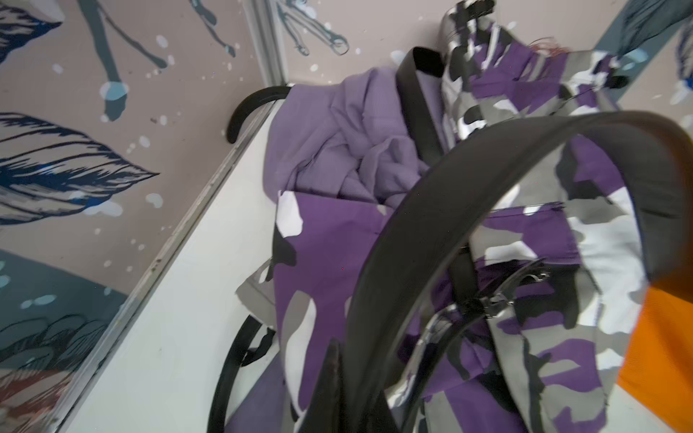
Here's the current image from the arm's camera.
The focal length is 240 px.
> Compute the depth of the lilac trousers located at (x=337, y=131) in camera coordinates. Tell me briefly.
0.363m or so.
> How much distance lies between the surface at (x=288, y=226) and the surface at (x=256, y=318), point to point? Tell me briefly.
About 0.093m apart.
> What's the depth of the surface at (x=178, y=106) in this frame? Tell me briefly.
The camera is 0.348m from the surface at (x=178, y=106).
> What is the distance between the camera and the camouflage trousers located at (x=522, y=259)? Tell me briefly.
Around 0.247m.
> At what distance from the camera does the surface at (x=297, y=116) appear? Tell me briefly.
Maybe 0.389m.
> Relative to the camera, is the surface at (x=104, y=308) farther off than the surface at (x=256, y=318)? (Y/N)
Y
